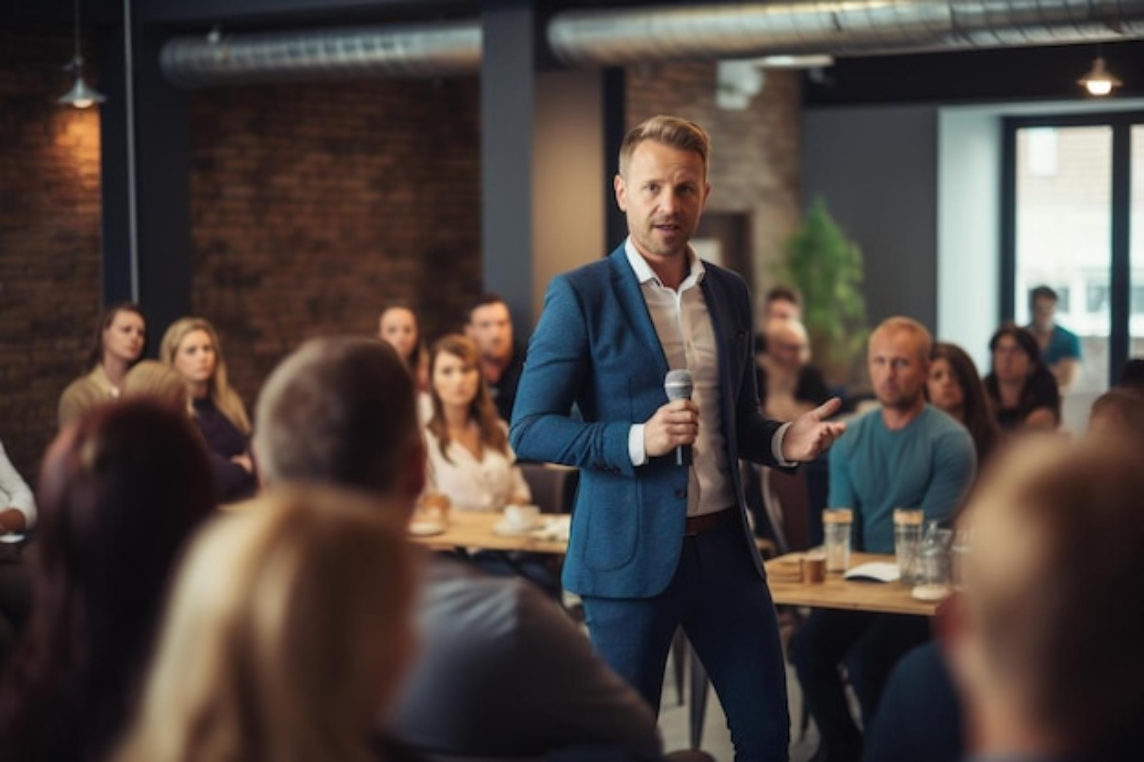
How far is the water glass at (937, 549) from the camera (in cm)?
478.9
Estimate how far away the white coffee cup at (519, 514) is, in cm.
606.2
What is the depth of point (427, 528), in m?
6.148
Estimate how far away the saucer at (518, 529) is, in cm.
606.2
